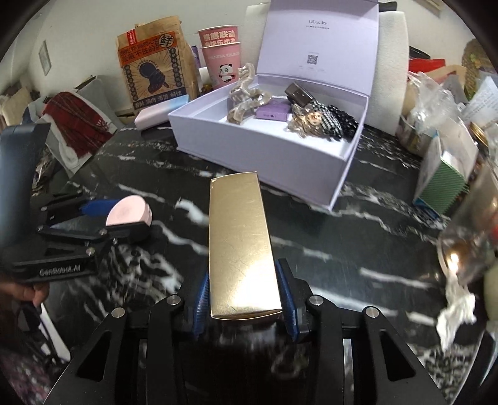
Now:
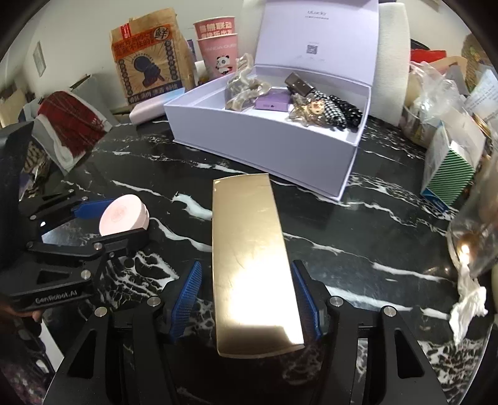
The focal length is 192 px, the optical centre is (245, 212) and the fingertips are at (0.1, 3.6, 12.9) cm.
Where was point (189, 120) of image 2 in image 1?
[191, 129]
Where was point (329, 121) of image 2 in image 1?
[326, 131]
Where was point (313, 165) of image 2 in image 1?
[306, 176]
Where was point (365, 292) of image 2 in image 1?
[351, 295]
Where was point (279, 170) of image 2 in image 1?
[274, 179]
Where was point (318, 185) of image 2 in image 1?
[311, 194]
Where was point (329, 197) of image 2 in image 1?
[321, 207]
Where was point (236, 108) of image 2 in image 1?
[237, 118]
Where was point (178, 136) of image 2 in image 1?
[182, 145]
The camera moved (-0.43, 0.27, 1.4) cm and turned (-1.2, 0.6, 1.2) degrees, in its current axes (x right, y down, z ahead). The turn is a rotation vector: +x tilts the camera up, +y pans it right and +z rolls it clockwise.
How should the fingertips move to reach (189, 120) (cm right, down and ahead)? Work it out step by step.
Match in image 1: (191, 129)
Lens distortion: too large to triangulate
Depth: about 19.6 cm
Right of the camera: about -6.4 cm
Down from the camera: about -10.6 cm
From the fingertips = (right, down, depth) - fingertips = (-6.4, -10.6, 19.6) - (0.1, 3.6, 12.9) = (-6.5, -14.2, 6.7) cm
Is that point where the fingertips would close? no
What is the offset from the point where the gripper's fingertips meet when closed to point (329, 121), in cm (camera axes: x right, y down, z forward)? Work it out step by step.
Match in image 1: (326, 131)
Lens distortion: too large to triangulate
Depth: about 21.8 cm
Right of the camera: about 11.2 cm
Down from the camera: about -12.2 cm
From the fingertips = (right, down, depth) - fingertips = (11.2, -12.2, 21.8) - (0.1, 3.6, 12.9) = (11.1, -15.8, 8.9) cm
Is that point where the fingertips would close? no
